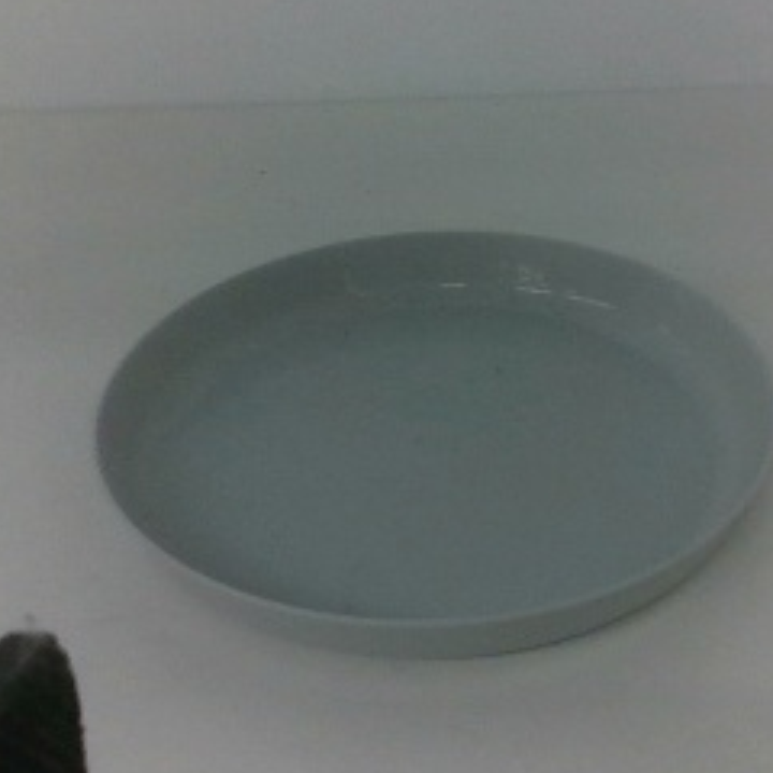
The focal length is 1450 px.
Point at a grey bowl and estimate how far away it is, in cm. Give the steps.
Pixel: (433, 436)
Opposite edges: (98, 444), (768, 444)
Apparent size = 768 − 98 = 670 px
Real size ≈ 17.8 cm
Distance = focal length × real size / apparent size = 1450 × 17.8 / 670 = 38.5 cm
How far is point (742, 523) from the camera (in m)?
0.378
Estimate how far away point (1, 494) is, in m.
0.397
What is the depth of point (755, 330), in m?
0.458
